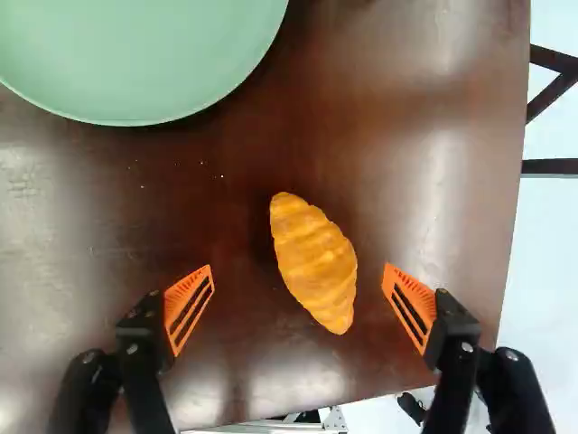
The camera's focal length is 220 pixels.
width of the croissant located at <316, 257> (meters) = 0.06
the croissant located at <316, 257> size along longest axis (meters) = 0.11
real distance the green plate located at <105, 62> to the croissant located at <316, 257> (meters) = 0.22
